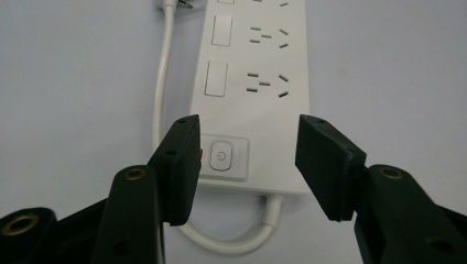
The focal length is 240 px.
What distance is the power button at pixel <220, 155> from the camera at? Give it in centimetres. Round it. Around 15cm.
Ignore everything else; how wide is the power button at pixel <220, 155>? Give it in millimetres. I'd put it at 13mm.
